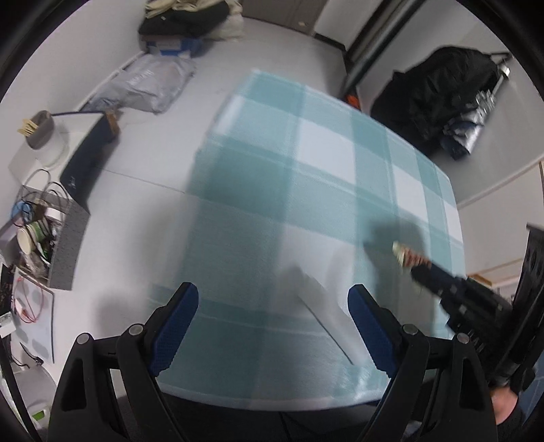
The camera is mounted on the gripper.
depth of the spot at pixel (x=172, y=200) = 57.7 centimetres
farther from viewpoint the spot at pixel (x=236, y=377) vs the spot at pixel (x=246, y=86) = the spot at pixel (x=246, y=86)
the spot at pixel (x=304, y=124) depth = 22.1 centimetres
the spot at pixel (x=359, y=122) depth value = 26.0 centimetres
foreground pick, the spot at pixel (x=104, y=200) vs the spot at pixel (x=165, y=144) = the spot at pixel (x=104, y=200)
